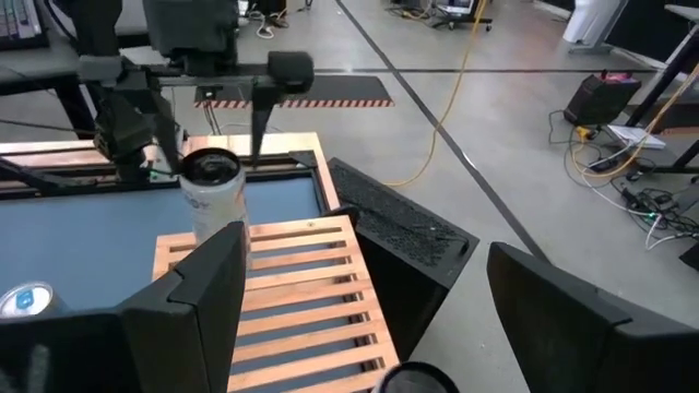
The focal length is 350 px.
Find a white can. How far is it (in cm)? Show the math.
Pixel: (212, 178)
Endpoints: (191, 211), (246, 206)
Size in pixels = √((246 - 191)² + (211 - 206)²) = 55 px
Actual size ≈ 5.3 cm
Depth = focal length × actual size / size in pixels = 350 × 5.3 / 55 = 33.7 cm
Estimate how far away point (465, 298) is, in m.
1.612
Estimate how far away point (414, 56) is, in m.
3.601
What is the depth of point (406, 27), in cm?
421.7
